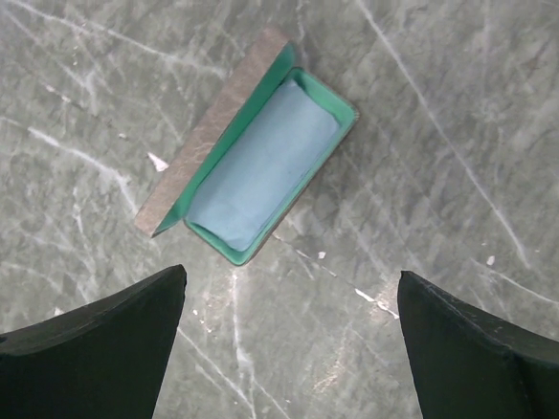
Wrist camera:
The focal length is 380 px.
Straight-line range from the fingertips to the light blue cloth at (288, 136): 18.3 centimeters.
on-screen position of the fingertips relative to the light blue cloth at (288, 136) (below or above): Below.
